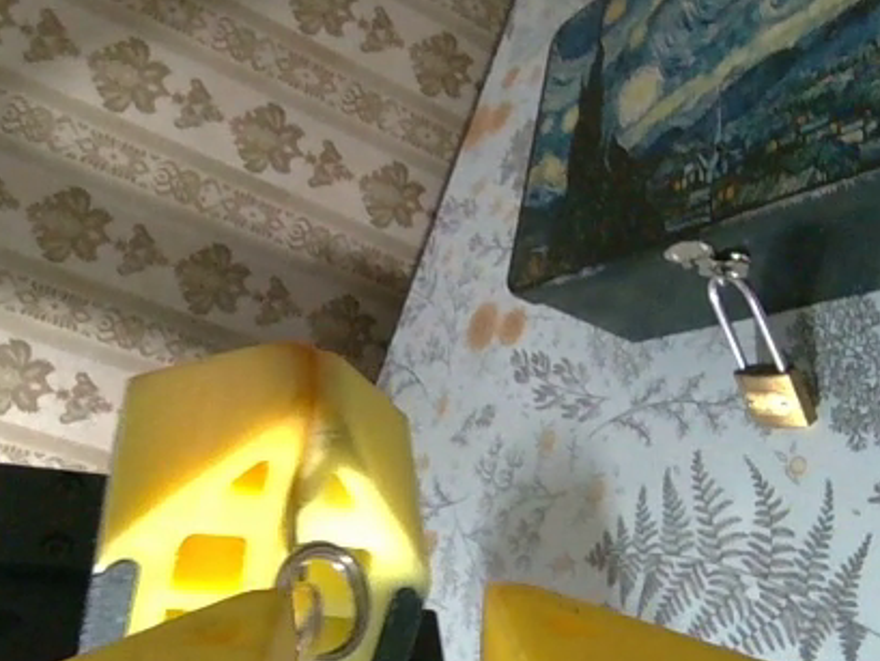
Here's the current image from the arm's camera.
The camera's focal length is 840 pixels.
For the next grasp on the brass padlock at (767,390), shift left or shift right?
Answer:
right
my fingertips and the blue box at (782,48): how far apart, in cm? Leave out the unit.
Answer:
31.7
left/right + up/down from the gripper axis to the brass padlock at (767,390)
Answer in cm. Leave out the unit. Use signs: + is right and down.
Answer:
16.8, 11.4
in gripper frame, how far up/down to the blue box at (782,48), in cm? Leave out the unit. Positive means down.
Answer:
-2.4
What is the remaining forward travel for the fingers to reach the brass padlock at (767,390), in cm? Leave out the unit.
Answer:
24.1
